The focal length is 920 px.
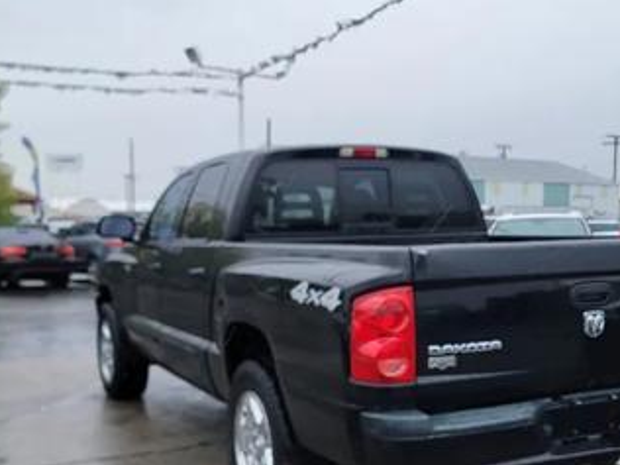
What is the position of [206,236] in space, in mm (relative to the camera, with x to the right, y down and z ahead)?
(-617, 29, 5578)

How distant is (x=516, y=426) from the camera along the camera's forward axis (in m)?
3.40

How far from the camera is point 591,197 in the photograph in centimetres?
7830

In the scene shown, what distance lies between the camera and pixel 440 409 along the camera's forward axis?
3.40 m

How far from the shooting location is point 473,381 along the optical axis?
3.44 m

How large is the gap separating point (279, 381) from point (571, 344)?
51.7 inches

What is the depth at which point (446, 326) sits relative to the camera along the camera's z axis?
11.2ft

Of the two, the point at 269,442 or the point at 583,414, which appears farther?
the point at 269,442

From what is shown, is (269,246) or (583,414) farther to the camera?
(269,246)

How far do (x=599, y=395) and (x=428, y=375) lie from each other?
31.1 inches

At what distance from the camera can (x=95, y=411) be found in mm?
7449

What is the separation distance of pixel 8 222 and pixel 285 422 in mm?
49600

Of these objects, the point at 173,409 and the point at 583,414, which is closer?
the point at 583,414

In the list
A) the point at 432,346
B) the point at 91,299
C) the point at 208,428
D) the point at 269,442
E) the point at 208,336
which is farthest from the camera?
the point at 91,299

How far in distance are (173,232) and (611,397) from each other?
3413 mm

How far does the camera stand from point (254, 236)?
5265mm

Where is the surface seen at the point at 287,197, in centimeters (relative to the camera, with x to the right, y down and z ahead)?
(-13, -20, 539)

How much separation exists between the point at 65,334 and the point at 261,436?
28.5 ft

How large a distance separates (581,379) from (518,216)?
41.8 feet

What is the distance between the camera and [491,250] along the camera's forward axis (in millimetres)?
3482

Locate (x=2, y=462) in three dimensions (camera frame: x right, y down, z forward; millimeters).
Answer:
(-1998, 1498, 5974)

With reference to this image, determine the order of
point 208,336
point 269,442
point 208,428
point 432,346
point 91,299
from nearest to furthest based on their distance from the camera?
point 432,346 → point 269,442 → point 208,336 → point 208,428 → point 91,299

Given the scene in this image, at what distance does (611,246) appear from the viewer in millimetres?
3714
